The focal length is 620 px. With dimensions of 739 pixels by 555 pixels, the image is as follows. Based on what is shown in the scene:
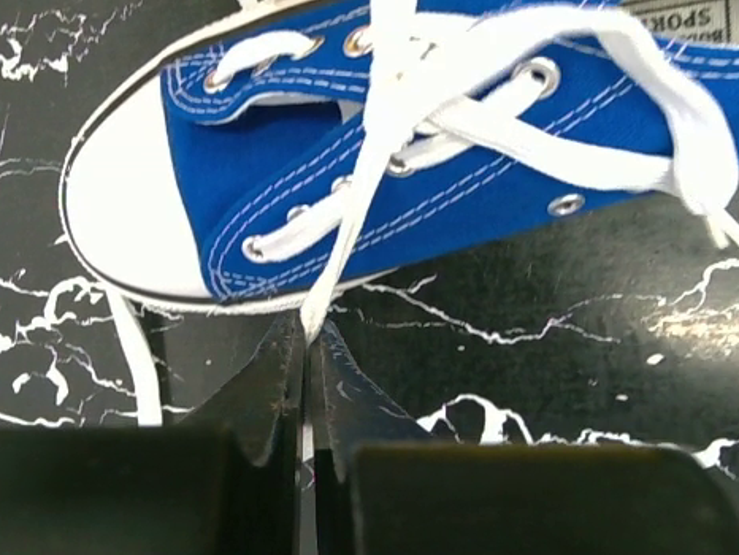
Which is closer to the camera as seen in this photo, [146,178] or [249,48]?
[249,48]

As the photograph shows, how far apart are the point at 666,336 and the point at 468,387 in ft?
0.199

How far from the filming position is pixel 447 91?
0.401 feet

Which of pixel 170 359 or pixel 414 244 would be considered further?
pixel 170 359

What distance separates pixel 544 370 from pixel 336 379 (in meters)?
0.116

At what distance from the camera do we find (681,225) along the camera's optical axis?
0.600 ft

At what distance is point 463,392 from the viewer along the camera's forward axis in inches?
8.16

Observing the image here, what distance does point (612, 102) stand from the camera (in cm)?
12.8

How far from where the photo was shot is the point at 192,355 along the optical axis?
23.1 centimetres

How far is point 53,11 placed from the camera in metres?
0.221

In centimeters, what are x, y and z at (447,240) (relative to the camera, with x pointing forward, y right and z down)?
(16.2, 2.0, -1.0)

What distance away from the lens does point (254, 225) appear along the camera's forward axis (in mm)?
164

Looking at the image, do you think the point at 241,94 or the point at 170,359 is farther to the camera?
the point at 170,359

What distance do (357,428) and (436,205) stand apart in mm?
80

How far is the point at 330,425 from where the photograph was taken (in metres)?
0.084

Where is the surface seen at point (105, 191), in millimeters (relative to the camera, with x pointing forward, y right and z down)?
(181, -80, -26)

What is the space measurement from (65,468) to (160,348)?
212mm
